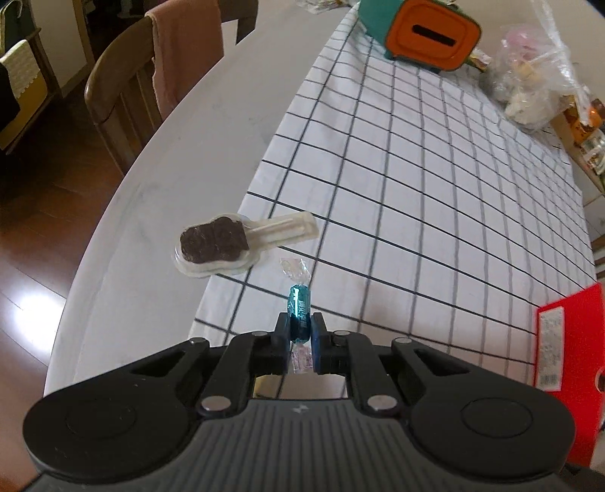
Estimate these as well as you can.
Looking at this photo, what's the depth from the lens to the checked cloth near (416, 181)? About 29.0 centimeters from the camera.
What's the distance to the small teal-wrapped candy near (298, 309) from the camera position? Roughly 13.7 centimeters.
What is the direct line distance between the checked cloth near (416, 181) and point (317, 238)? Approximately 14.2 centimeters.
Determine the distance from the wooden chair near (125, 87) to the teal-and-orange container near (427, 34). Somewhere around 50.5 centimeters.
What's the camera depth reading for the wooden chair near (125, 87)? Estimated at 33.1 centimeters.
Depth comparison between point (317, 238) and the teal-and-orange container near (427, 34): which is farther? The teal-and-orange container near (427, 34), it's more distant.
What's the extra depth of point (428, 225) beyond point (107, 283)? About 8.1 centimeters.
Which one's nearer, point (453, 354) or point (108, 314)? That's point (108, 314).
